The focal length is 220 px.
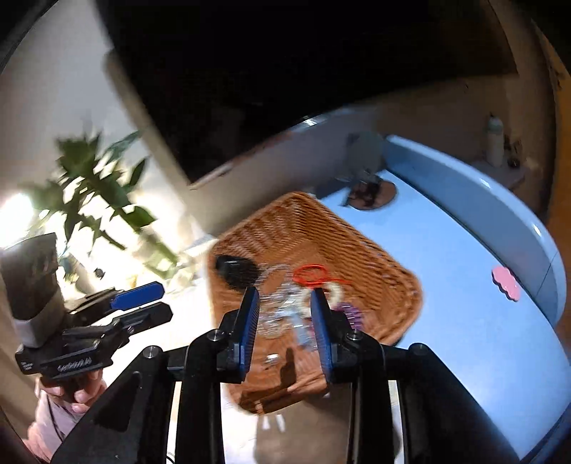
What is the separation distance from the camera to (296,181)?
1.562ft

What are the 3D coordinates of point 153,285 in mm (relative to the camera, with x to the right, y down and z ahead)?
(-135, 51, 194)

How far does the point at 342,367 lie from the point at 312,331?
0.504ft

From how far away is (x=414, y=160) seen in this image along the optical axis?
304mm

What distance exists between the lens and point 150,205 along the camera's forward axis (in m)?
0.46

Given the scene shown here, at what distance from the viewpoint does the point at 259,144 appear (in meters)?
0.32

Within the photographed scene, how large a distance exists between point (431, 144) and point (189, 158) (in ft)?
1.83

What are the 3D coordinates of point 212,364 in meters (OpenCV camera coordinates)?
(-0.025, 0.044, 0.064)

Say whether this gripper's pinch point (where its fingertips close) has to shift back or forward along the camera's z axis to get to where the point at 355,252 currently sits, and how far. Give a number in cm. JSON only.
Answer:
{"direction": "forward", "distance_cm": 10.1}

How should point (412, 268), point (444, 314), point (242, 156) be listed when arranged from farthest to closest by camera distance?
point (242, 156)
point (412, 268)
point (444, 314)

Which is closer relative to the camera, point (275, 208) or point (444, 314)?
point (444, 314)

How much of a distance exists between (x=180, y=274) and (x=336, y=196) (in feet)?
1.25

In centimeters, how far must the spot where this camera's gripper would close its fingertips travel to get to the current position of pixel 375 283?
11.9

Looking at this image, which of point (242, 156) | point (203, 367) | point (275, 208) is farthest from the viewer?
point (275, 208)

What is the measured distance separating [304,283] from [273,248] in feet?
0.43

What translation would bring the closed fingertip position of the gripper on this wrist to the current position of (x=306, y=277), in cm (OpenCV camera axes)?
(2.7, 1.5, 14.9)

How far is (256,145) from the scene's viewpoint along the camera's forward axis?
1.064 feet

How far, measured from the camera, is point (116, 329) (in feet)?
0.38

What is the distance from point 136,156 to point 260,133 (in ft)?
1.01

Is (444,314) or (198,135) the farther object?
(198,135)

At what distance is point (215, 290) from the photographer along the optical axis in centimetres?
27.2

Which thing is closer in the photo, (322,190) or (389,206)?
(389,206)

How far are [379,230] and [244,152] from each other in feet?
0.80

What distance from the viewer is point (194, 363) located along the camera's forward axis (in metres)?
0.06

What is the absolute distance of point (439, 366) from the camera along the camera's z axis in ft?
0.18

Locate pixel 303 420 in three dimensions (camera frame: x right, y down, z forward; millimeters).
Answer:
(19, 183, 161)

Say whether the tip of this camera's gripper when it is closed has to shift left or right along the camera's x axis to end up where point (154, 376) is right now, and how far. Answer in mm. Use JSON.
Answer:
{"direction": "left", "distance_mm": 45}
